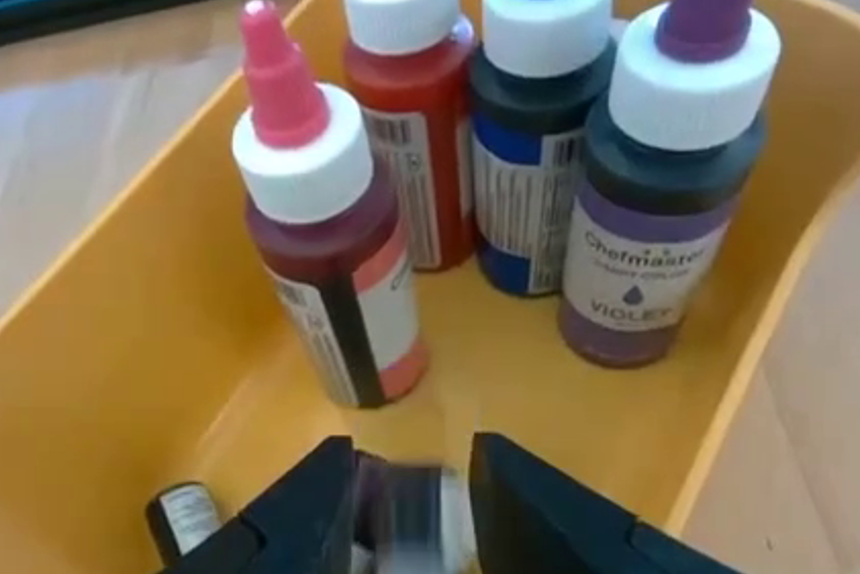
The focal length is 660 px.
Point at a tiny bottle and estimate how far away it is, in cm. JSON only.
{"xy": [319, 205], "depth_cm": 13.4}
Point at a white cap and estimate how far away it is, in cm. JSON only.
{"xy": [683, 103], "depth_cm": 11.5}
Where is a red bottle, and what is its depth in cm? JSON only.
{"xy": [411, 48], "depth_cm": 15.2}
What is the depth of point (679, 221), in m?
0.134
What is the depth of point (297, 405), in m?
0.209
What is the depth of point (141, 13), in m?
0.345
